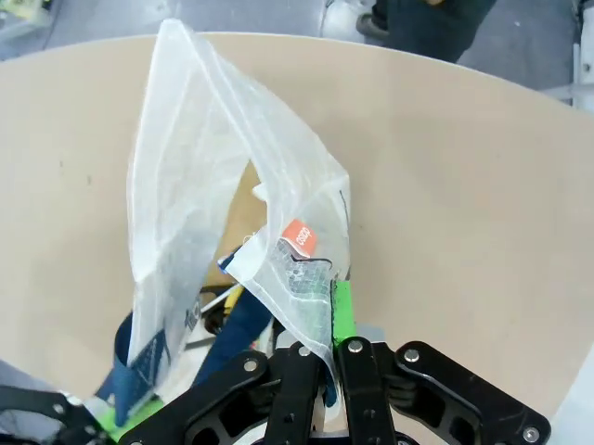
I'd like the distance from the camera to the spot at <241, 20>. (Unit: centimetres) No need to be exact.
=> ~115 cm.
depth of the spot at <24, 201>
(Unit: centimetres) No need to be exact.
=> ~40 cm.
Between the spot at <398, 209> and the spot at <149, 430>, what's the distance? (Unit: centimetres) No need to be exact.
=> ~35 cm.
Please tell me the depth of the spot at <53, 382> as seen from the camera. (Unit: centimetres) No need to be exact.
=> ~48 cm.
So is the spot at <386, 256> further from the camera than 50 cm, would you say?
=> No.
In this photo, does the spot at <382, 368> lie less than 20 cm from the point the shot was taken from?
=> Yes.
